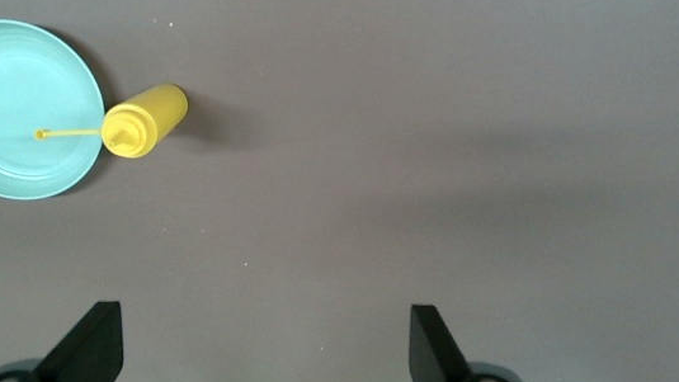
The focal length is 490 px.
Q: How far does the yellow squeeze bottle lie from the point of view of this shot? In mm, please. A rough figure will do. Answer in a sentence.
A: The z-distance from the camera to the yellow squeeze bottle is 408 mm.
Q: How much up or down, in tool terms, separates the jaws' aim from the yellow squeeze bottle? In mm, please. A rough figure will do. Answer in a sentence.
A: Looking through the wrist camera, the vertical separation between the gripper's forward line and the yellow squeeze bottle is 43 mm up.
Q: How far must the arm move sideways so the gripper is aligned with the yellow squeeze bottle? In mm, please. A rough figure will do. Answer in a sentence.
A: The horizontal offset in the image from the tool tip to the yellow squeeze bottle is 124 mm left.
